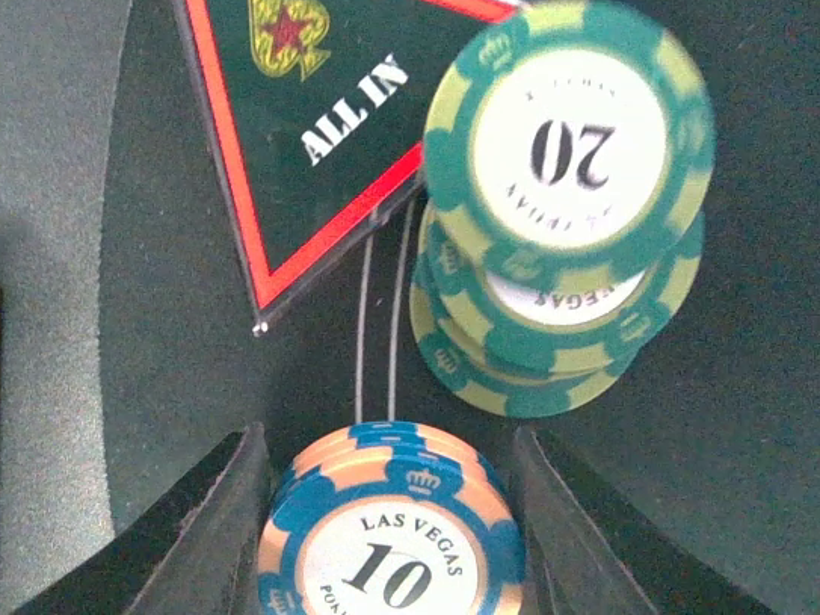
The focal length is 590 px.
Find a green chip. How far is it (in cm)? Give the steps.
Location: (568, 139)
Opposite edges: (519, 282), (620, 5)
Apparent size = √((620 - 519)² + (282 - 5)²) = 295 px
Real size ≈ 4.0 cm
Depth = focal length · real size / apparent size = 590 · 4.0 / 295 = 8.0 cm
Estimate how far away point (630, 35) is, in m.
0.079
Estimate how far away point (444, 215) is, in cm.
8.2
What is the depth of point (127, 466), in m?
0.105
